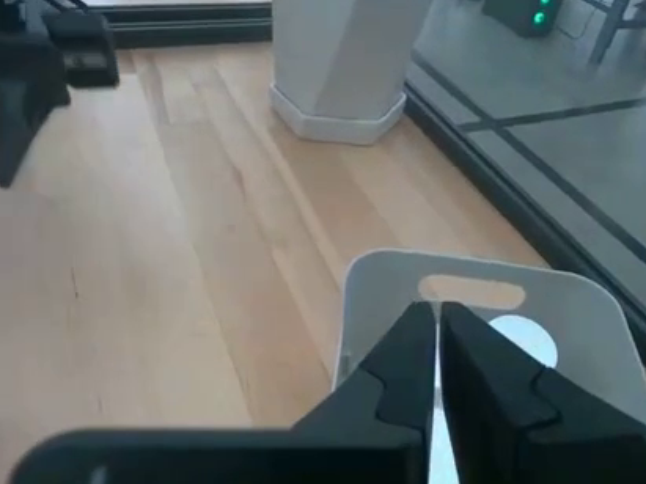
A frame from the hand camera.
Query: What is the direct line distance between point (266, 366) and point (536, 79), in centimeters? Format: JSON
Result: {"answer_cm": 300.1}
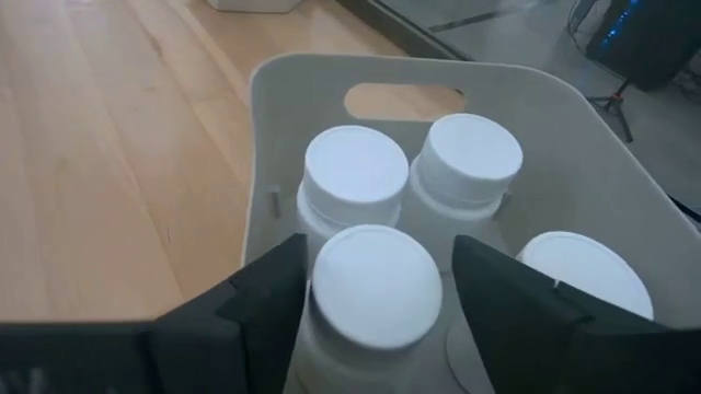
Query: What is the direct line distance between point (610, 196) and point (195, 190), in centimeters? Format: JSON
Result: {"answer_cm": 19.5}
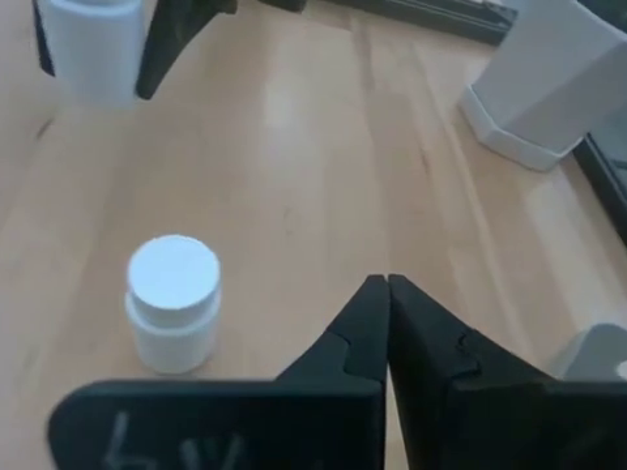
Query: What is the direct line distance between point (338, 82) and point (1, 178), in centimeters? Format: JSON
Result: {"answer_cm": 28.1}
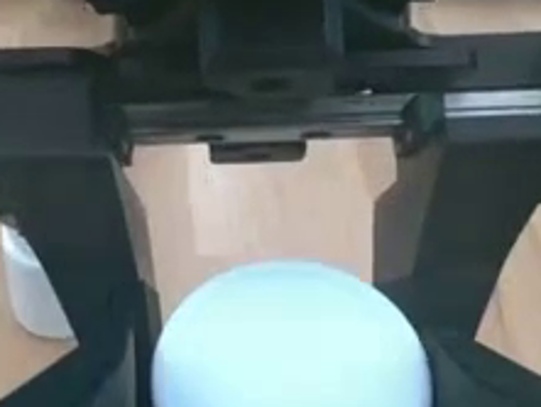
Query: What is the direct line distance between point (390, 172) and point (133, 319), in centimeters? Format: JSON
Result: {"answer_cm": 32.1}
